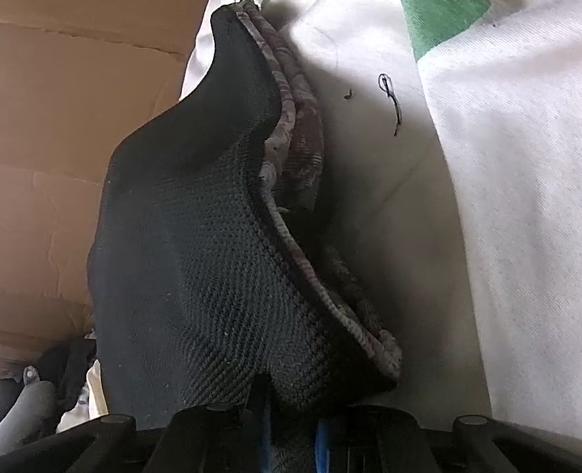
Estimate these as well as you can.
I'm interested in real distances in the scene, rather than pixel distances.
Kindly provide the distance between point (126, 445) and point (493, 316). A rough figure will do.

approx. 8 cm

What depth would a depth sensor at the camera report for point (126, 445)? A rough figure will do.

approx. 8 cm

What's the camera depth reading for point (576, 440)? A rough figure will do.

approx. 8 cm

